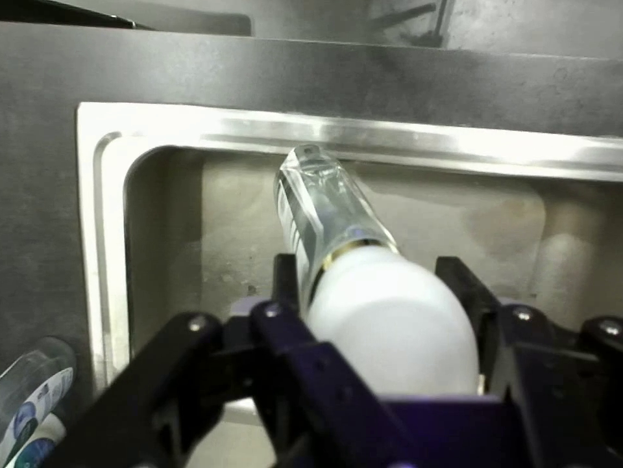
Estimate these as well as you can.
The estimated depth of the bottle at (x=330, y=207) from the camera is 186 millimetres.
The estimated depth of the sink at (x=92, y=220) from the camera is 426 millimetres.
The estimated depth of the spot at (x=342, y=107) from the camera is 394 millimetres.
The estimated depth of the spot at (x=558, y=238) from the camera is 529 millimetres.
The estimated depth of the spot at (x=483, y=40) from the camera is 1162 millimetres.
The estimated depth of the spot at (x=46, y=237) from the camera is 439 millimetres.
